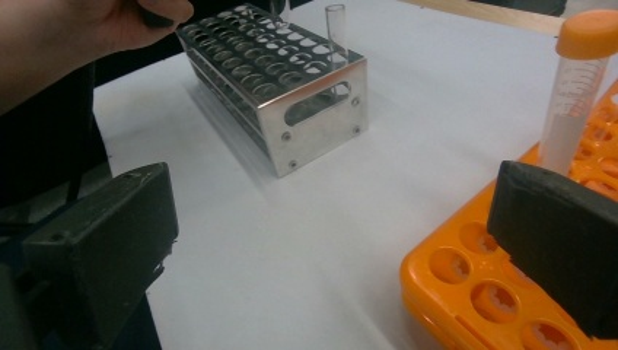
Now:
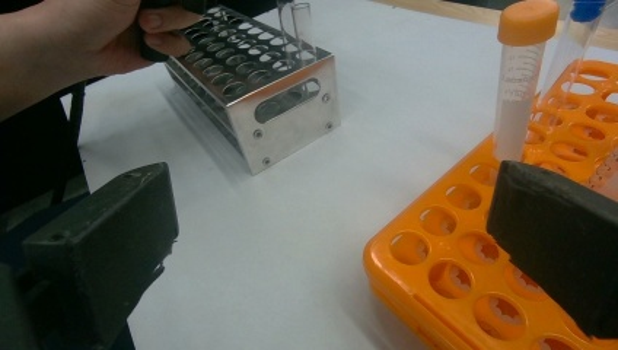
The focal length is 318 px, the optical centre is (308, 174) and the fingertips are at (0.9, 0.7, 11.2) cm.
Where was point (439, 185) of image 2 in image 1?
[479, 200]
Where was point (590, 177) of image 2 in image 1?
out of view
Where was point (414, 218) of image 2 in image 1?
[454, 233]
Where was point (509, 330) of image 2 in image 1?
out of view
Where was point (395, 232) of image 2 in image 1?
[434, 248]
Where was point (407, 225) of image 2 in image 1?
[446, 241]
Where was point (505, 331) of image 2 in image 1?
out of view
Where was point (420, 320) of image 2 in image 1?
[461, 341]
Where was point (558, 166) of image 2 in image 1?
[604, 183]
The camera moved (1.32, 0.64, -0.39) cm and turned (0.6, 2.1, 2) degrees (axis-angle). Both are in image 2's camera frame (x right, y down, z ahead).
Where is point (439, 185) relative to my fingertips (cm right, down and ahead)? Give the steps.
In image 1: (479, 200)
Lens distortion: small
With the camera's turn undone = (479, 200) rotated by (-0.6, -2.1, -2) degrees = (465, 197)
Disparity in x = 465 - 439 = 26 px
Pixels from centre = 465 - 308 = 157 px
Depth = (focal length * move right - pixels from centre * move ahead) / disparity = (318 * 1.32 - 157 * (-0.39)) / 26 = (419.76 - (-61.23)) / 26 = 480.99 / 26 = 18.5 cm
Right of the camera = (x - centre x) * depth / focal length = (439 - 308) * 18.5 / 318 = 7.6 cm
Down from the camera = (y - centre y) * depth / focal length = (185 - 174) * 18.5 / 318 = 0.6 cm
From the fingertips = (right, down, depth) - fingertips = (7.6, 0.6, 18.5) - (0.9, 0.7, 11.2) = (6.7, -0.1, 7.3) cm
Would the fingertips close on that exact spot? no
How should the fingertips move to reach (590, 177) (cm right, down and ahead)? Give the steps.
In image 1: out of view, so can't triangulate
Depth: about 15.6 cm
Right of the camera: about 14.0 cm
Down from the camera: about 0.1 cm
From the fingertips = (right, down, depth) - fingertips = (14.0, 0.1, 15.6) - (0.9, 0.7, 11.2) = (13.1, -0.6, 4.4) cm
Would the fingertips close on that exact spot? no
